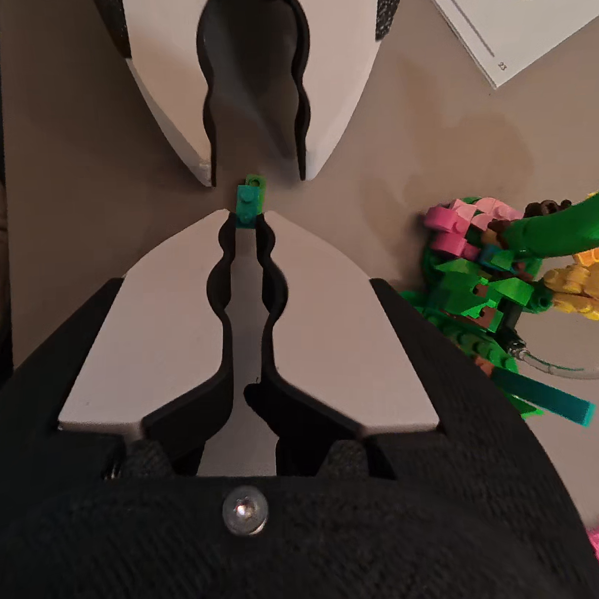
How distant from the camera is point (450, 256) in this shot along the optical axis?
172mm

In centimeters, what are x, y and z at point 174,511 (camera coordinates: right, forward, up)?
(-1.6, 5.3, -2.6)

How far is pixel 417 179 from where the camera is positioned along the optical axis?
0.572ft

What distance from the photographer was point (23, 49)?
13.5 cm

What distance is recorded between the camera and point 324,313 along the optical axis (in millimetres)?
88

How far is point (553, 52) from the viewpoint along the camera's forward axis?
0.592 ft

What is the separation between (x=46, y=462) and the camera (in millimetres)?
59

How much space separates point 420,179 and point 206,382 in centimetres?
14.2

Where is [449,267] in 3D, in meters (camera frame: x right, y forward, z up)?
(0.059, 0.165, 0.015)

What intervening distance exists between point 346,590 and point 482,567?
0.053 ft

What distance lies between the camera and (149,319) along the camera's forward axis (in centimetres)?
8.2

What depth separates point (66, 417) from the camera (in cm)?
6.4

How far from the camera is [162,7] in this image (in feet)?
0.315

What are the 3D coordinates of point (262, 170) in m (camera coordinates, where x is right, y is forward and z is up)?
(-0.016, 0.160, 0.057)

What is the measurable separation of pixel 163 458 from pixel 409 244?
0.468 feet
